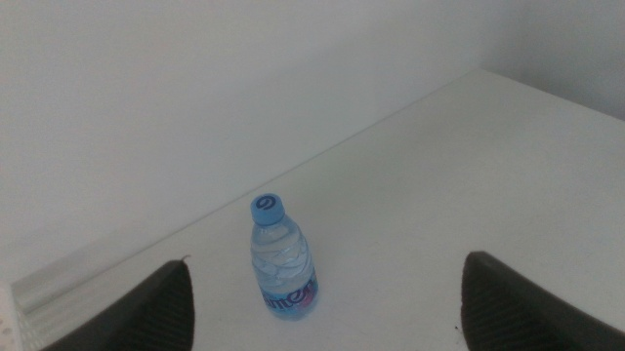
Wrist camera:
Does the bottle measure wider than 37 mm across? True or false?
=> True.
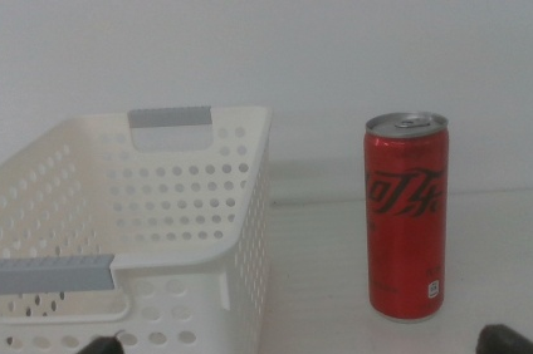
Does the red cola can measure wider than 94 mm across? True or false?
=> False.
